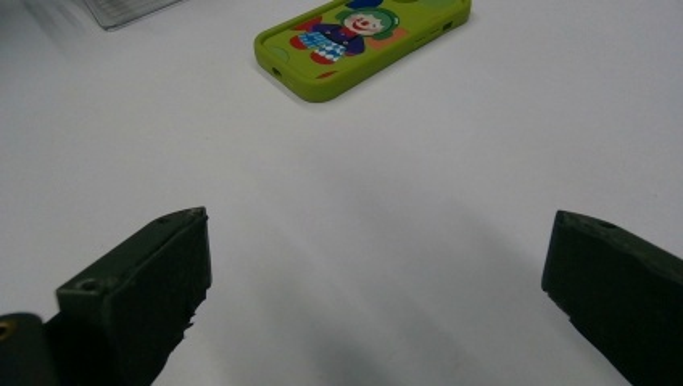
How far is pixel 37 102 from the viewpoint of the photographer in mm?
232

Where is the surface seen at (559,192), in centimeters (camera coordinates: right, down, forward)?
(10.2, 0.0, 16.3)

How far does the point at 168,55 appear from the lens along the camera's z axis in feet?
0.835

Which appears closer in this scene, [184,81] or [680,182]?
[680,182]

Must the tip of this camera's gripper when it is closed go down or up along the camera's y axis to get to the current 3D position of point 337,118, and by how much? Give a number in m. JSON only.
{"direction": "up", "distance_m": 0.050}

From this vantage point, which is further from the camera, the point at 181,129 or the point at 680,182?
the point at 181,129

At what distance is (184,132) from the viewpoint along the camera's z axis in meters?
0.205

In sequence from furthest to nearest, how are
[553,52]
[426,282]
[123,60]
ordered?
[123,60]
[553,52]
[426,282]

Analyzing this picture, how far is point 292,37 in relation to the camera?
9.28 inches

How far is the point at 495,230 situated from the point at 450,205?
0.074 feet

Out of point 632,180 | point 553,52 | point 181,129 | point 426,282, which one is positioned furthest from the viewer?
point 553,52

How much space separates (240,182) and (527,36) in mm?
216

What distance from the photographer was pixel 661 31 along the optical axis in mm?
232

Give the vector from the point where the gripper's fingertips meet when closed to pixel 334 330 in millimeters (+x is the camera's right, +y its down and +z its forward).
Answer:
(-12, 46, 21)

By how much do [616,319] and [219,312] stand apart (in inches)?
5.05

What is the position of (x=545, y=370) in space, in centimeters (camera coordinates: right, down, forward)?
(7.1, 6.2, 12.1)

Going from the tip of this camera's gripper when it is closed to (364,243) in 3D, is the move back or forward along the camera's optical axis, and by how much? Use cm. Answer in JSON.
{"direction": "forward", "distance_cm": 4.2}

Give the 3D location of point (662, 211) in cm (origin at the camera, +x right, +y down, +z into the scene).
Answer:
(14.2, 0.8, 15.4)

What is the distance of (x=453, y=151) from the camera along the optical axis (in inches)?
7.17

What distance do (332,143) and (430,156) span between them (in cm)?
5.3

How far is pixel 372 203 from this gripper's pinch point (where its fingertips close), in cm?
5.5

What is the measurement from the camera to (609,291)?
0.071m

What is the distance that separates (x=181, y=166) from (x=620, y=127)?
236 millimetres

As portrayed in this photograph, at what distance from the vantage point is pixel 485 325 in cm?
13.1

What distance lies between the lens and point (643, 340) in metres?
0.065

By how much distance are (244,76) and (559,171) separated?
0.194m
